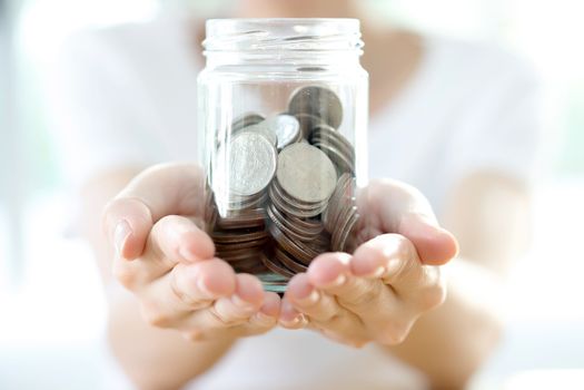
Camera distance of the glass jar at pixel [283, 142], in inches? About 25.2 in.
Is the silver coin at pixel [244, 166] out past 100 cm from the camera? no
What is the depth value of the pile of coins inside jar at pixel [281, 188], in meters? 0.631 m.
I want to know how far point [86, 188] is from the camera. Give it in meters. The depth is 0.958 m.
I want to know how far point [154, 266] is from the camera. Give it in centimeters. The camera is 62.8 cm from point [154, 266].
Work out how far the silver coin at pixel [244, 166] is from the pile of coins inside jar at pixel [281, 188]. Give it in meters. Close to 0.022 m.
